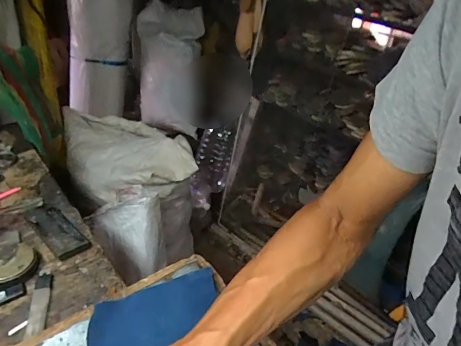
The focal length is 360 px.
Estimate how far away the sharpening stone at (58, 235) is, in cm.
64.5
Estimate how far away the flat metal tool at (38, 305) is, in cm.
51.8
